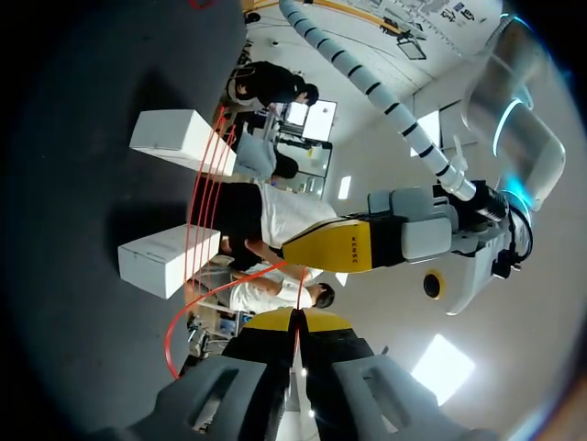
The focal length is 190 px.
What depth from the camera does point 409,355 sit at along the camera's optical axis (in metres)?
1.459

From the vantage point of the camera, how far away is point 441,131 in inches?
65.28

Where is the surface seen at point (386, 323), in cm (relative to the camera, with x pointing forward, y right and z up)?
(206.1, 112.6, -127.0)

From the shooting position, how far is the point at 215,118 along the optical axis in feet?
5.538

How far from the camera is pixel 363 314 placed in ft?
8.734

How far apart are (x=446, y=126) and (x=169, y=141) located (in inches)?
102.13

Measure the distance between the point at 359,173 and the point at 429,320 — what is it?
3494mm

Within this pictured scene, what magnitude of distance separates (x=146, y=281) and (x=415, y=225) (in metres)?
0.338

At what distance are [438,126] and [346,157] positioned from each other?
374.4 centimetres

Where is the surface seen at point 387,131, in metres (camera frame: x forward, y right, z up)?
(3.115, 1.697, 1.767)

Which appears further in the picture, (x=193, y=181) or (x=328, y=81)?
(x=328, y=81)

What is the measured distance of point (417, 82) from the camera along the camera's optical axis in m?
1.871

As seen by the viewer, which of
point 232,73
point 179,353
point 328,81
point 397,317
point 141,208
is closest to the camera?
point 141,208

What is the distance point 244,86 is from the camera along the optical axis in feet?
4.233

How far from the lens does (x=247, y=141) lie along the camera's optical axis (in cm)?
135.5

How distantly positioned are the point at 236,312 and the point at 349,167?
172.54 inches

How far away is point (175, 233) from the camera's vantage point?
364 mm

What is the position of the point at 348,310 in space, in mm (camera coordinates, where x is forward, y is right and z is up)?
(3219, 904, -1562)

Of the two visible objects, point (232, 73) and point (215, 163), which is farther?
point (232, 73)

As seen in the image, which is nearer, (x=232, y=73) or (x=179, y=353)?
(x=179, y=353)

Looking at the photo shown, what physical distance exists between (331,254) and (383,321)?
2.635 meters

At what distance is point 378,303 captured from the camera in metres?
2.397

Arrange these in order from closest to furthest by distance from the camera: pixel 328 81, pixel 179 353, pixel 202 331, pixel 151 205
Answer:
pixel 151 205, pixel 179 353, pixel 202 331, pixel 328 81
